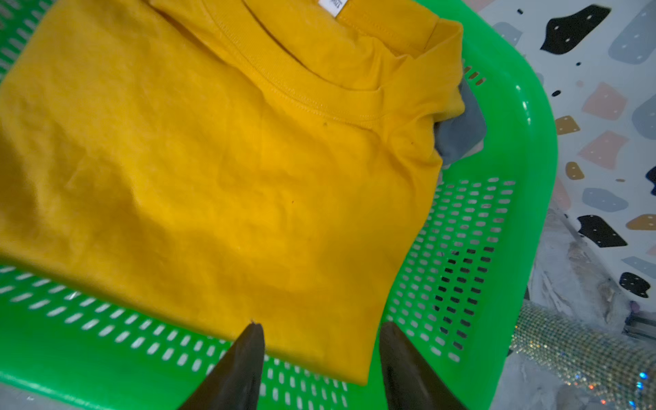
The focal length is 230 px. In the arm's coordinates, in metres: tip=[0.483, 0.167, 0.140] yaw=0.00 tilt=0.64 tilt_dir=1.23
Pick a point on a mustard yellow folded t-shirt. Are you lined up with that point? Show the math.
Mustard yellow folded t-shirt: at (212, 159)
Spot straight below the gripper: (304, 300)
Gap right in the picture: about -0.058 m
Gap up in the picture: about 0.080 m
Picture right, in the arm's axes = (cos(yaw), sin(yaw)) = (cos(0.00), sin(0.00)) = (1.000, 0.000)
Picture up, in the arm's axes = (-sin(yaw), cos(yaw)) = (0.000, 1.000)
Move = gap right * picture right + gap up * picture up = -0.058 * (1.000, 0.000) + 0.080 * (0.000, 1.000) = (-0.058, 0.080) m
New position = tip + move = (0.483, 0.167) + (-0.058, 0.080) = (0.425, 0.247) m
Distance to move = sqrt((-0.058)^2 + 0.080^2) = 0.099 m
Lined up (within 0.02 m)? 0.099 >= 0.02, so no
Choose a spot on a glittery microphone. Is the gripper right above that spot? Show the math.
Glittery microphone: at (568, 351)
Spot straight below the gripper: (304, 300)
Gap right in the picture: about 0.154 m
Gap up in the picture: about -0.024 m
Picture right, in the arm's axes = (cos(yaw), sin(yaw)) = (cos(0.00), sin(0.00)) = (1.000, 0.000)
Picture up, in the arm's axes = (-sin(yaw), cos(yaw)) = (0.000, 1.000)
Move = gap right * picture right + gap up * picture up = 0.154 * (1.000, 0.000) + (-0.024) * (0.000, 1.000) = (0.154, -0.024) m
New position = tip + move = (0.483, 0.167) + (0.154, -0.024) = (0.637, 0.143) m
Distance to move = sqrt(0.154^2 + (-0.024)^2) = 0.156 m
Lined up (within 0.02 m)? 0.156 >= 0.02, so no
